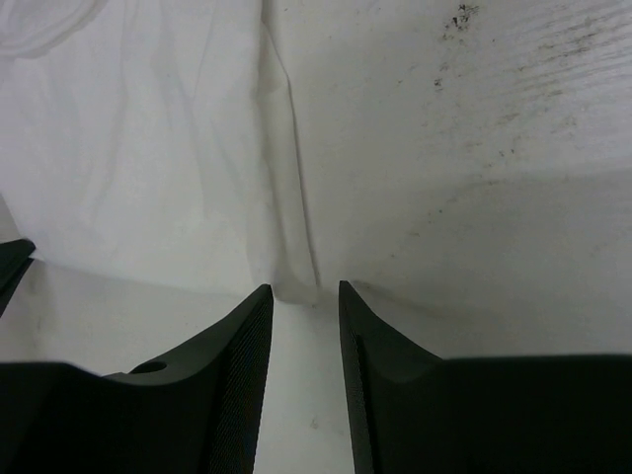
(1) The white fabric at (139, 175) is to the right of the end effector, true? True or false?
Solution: false
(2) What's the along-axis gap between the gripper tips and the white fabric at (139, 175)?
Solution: 0.097 m
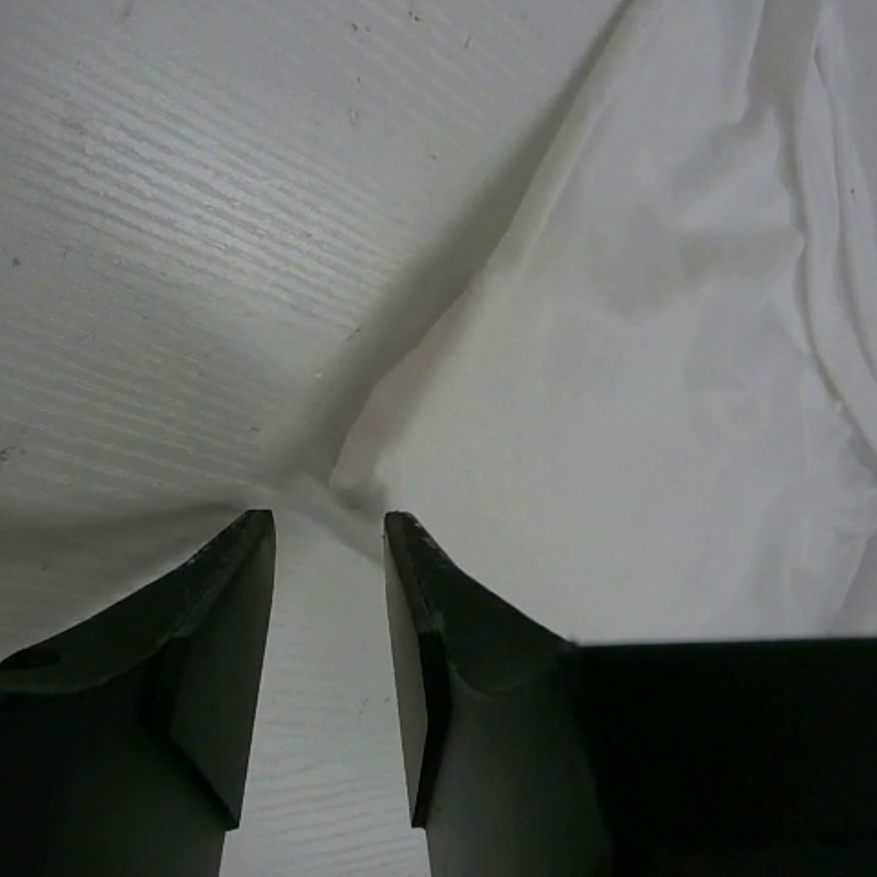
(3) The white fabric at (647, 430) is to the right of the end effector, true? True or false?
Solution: true
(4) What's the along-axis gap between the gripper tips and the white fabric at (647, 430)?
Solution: 0.073 m
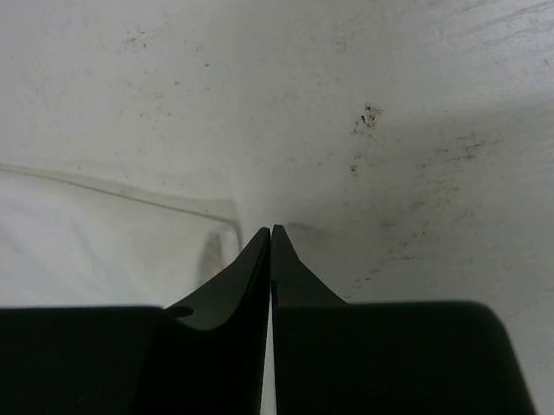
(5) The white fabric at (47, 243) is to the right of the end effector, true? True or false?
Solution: false
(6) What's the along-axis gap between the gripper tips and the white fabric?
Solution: 0.054 m
